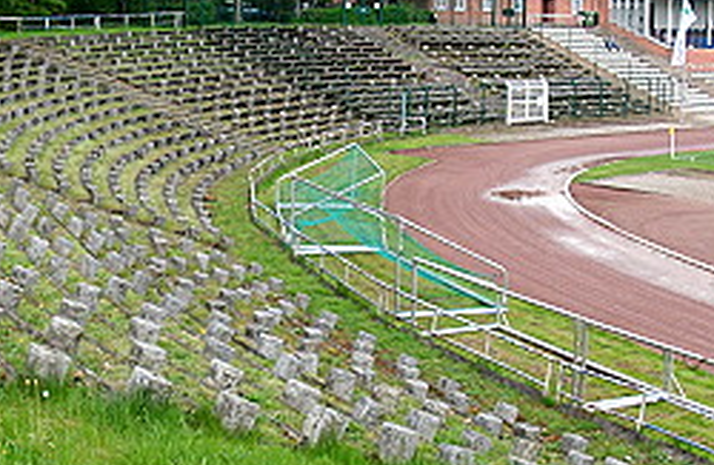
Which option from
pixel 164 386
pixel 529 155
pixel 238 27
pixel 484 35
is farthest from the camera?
pixel 484 35

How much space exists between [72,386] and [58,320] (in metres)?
1.53

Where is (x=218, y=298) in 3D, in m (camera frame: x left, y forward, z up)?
(2.15, 18.87, -1.02)

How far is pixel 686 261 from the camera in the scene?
29.0 m

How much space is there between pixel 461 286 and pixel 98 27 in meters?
30.7

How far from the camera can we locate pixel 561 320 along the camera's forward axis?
73.1 ft

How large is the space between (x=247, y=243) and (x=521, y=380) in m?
9.62

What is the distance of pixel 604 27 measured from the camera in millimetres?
79579

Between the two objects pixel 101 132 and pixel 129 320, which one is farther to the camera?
pixel 101 132

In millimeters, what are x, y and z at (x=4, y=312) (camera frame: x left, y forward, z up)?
(3509, 12056, -796)

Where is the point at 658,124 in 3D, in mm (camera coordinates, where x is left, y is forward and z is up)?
(-15231, 62096, 5486)

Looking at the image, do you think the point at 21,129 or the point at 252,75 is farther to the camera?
the point at 252,75

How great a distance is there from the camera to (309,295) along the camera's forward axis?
21.5 m

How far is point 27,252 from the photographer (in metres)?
16.5

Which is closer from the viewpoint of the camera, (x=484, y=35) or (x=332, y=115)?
(x=332, y=115)

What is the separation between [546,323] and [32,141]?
43.8 feet

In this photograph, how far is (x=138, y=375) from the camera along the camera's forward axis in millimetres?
10726

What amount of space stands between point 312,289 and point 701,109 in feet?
162

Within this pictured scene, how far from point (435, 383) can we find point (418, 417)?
4.29m

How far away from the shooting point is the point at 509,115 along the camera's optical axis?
5648cm

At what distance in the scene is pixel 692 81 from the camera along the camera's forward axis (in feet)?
236

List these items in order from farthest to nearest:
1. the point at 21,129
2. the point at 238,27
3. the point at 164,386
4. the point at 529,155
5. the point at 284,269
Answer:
the point at 238,27 > the point at 529,155 > the point at 21,129 > the point at 284,269 > the point at 164,386

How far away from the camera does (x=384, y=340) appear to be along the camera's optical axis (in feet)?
62.9
